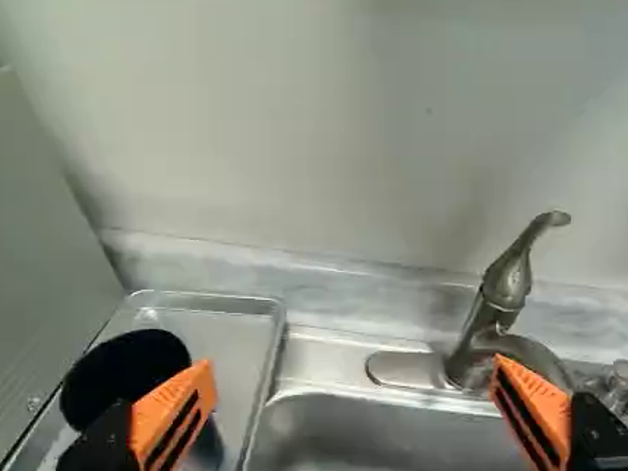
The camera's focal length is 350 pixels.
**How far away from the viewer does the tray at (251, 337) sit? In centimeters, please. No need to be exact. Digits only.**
49

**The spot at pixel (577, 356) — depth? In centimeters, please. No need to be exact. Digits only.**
46

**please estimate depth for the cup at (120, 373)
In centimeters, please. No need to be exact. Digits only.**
30

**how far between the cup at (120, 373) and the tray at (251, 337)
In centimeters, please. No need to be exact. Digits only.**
21

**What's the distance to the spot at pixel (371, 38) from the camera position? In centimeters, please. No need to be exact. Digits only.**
34

